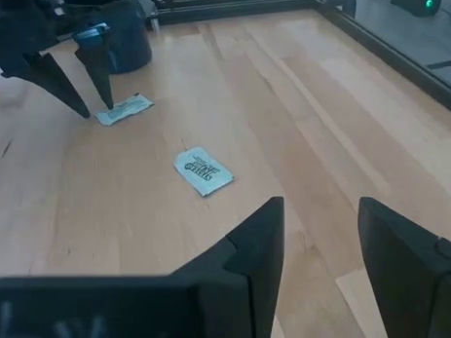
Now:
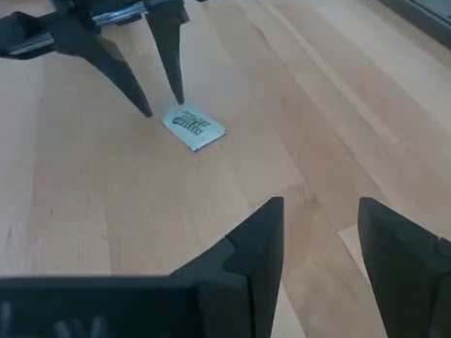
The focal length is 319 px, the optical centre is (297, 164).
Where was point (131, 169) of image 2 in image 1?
[145, 211]
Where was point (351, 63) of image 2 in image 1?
[350, 116]
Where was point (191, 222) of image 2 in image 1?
hidden
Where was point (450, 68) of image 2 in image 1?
[442, 123]
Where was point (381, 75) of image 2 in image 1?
[378, 128]
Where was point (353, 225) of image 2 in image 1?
[350, 271]
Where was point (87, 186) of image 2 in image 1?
[103, 227]
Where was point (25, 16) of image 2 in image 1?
moved
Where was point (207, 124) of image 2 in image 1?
[217, 170]
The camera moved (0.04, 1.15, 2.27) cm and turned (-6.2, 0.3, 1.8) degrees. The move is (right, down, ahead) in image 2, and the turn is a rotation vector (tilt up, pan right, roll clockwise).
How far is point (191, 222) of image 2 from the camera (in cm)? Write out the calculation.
Same point in image 1: hidden, so can't triangulate
Depth ≈ 21.9 cm
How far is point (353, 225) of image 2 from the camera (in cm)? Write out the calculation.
Same point in image 1: (350, 271)
Lens distortion: small
With the camera's turn undone = (350, 271) rotated by (6.2, -0.3, -1.8) degrees = (349, 232)
Parallax in y = 232 - 225 = 7 px, too small to triangulate
Depth ≈ 22.2 cm
